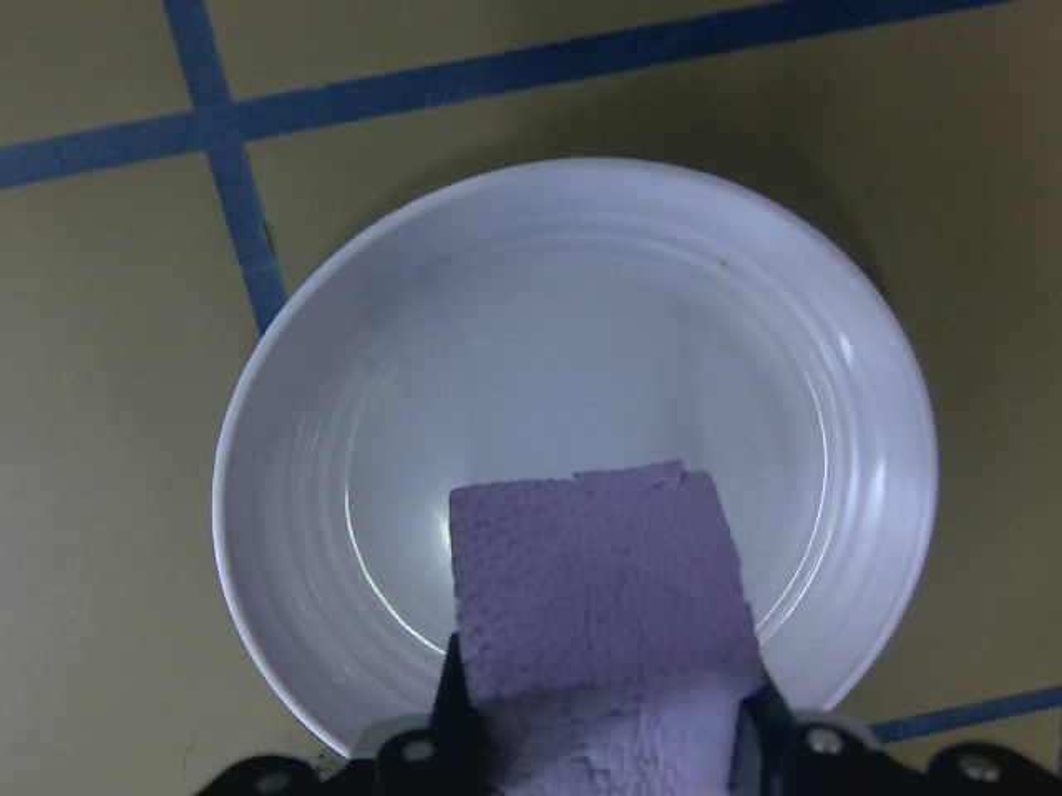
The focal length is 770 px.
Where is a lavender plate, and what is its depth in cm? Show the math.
Location: (548, 299)
Endpoints: (212, 479), (931, 412)
Span in the image = sqrt((931 - 212)^2 + (479 - 412)^2) = 722 px
Real span ≈ 19.3 cm
Distance from the camera = focal length * real span / span in the image = 770 * 19.3 / 722 = 20.6 cm
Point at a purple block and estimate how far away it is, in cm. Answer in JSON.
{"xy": [599, 582], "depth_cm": 13.9}
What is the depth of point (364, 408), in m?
0.215
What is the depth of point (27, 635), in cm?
23.7
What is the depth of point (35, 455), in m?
0.220
